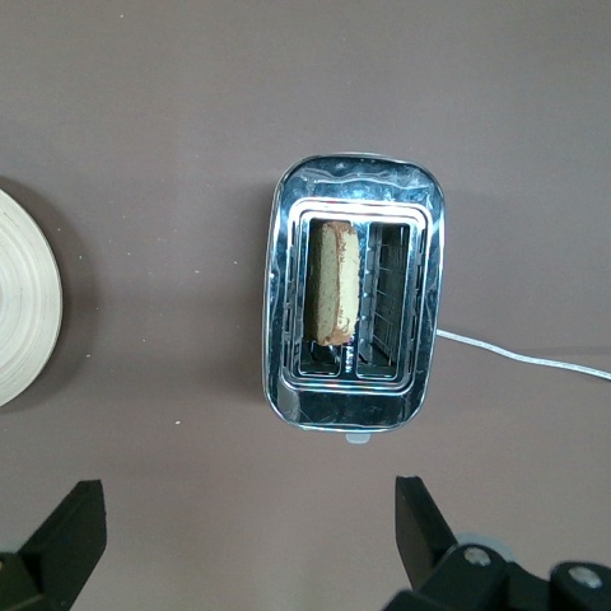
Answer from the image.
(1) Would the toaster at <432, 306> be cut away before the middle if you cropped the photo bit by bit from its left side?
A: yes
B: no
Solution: B
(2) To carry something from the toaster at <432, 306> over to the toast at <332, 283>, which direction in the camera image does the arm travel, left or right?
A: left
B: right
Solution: A
